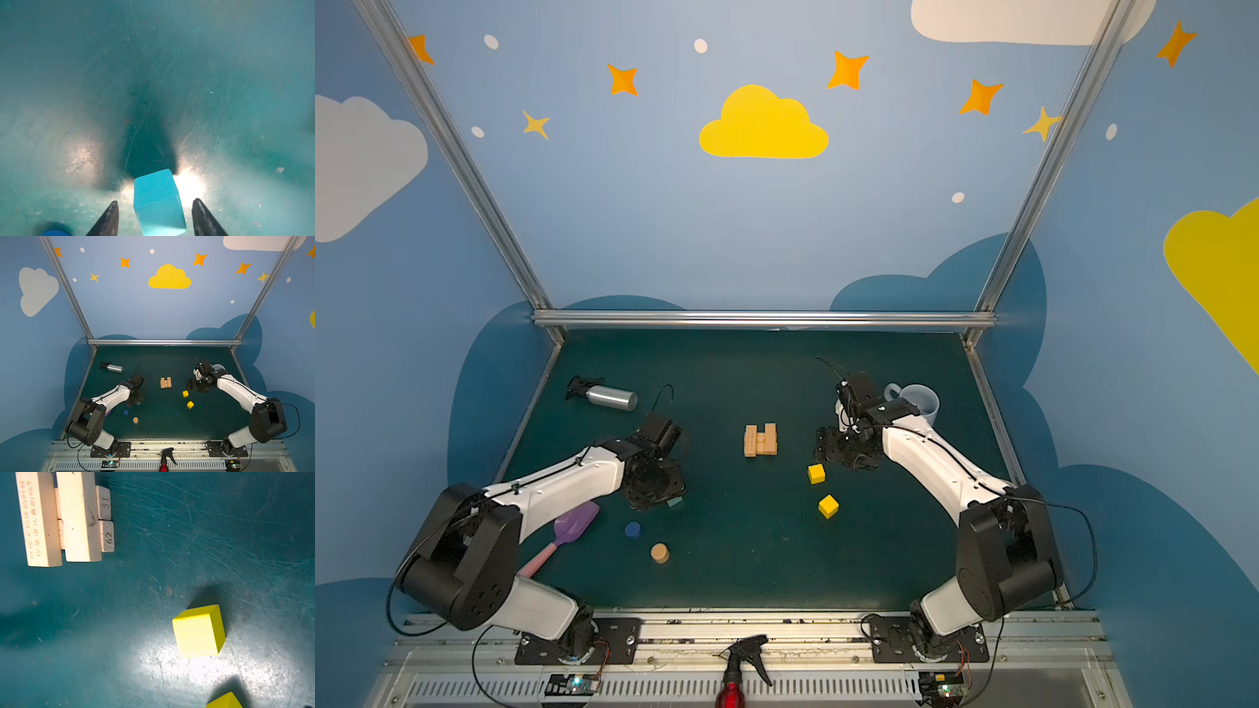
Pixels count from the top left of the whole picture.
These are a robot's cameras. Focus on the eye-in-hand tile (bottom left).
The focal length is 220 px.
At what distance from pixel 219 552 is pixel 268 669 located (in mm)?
97

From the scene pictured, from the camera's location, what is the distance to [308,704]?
155mm

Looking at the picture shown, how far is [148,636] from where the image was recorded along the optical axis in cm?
21.6

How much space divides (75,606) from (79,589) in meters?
0.018

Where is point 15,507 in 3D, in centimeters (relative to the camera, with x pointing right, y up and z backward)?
(-14.3, 8.0, -26.9)

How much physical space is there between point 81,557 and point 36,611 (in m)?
0.119

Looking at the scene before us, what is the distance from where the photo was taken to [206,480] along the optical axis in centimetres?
16.8

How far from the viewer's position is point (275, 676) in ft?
0.539

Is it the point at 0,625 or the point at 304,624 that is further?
the point at 0,625

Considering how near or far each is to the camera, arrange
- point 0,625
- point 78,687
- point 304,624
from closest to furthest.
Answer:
point 304,624 → point 78,687 → point 0,625

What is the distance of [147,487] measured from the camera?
19.3 cm

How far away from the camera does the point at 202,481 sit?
0.557 feet

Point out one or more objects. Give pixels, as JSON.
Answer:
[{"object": "tan planks", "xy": [59, 512]}]

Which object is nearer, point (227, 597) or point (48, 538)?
point (227, 597)

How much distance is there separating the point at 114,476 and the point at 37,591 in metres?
0.148

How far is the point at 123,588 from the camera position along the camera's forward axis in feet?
0.724

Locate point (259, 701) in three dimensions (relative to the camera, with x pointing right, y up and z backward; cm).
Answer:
(8.6, -8.8, -17.4)

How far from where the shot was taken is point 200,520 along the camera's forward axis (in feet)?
0.575
